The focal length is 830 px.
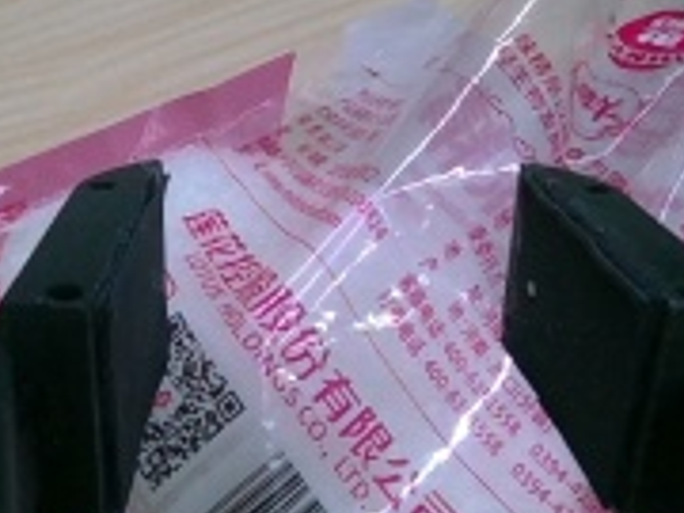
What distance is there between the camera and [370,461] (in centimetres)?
13.4

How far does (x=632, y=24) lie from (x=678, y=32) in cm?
1.0

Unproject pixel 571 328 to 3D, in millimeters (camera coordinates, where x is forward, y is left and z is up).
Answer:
(94, -25, -8)

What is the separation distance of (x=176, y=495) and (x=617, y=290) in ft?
0.25

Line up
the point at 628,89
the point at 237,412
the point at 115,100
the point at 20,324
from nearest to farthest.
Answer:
the point at 20,324 → the point at 237,412 → the point at 628,89 → the point at 115,100

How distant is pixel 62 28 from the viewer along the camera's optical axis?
0.23 m

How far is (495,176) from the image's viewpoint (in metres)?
0.15

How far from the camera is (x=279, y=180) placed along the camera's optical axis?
16.5 cm

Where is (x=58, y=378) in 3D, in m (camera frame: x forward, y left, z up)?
(0.076, 0.027, -0.011)

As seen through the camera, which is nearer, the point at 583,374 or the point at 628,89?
the point at 583,374

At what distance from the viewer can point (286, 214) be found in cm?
15.2

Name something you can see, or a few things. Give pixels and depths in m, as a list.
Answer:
- bag (469,347): 0.147 m

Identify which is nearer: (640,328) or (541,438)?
(640,328)

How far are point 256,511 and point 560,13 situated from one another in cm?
11.4

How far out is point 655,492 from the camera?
3.31 inches

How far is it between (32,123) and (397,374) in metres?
0.12

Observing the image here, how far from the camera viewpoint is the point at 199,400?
132mm

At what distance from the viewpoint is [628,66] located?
0.18m
